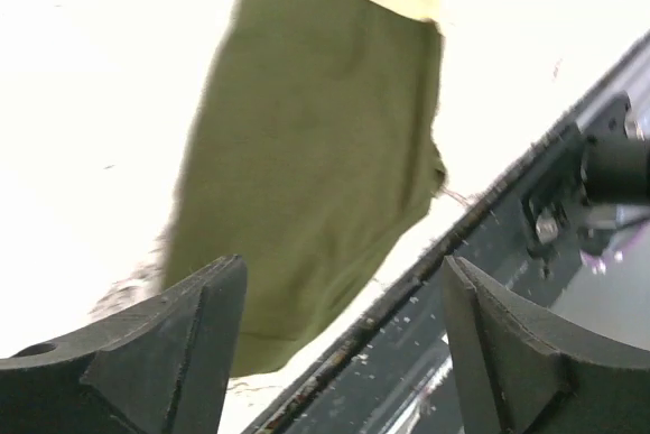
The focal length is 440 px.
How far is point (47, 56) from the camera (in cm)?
16.7
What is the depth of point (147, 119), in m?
0.190
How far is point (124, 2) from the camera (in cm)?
18.1
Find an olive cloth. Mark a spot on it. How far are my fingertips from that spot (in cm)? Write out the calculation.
Where the fingertips would meet: at (342, 267), depth ~ 14.9 cm
Olive cloth: at (312, 164), depth ~ 24.2 cm
Forward = object depth - fingertip depth = 24.2 - 14.9 = 9.3 cm
Right of the fingertips ~ -2.1 cm
Down from the fingertips ~ -4.5 cm
Distance = sqrt(forward**2 + right**2 + down**2) = sqrt(9.3**2 + (-2.1)**2 + (-4.5)**2) = 10.5 cm
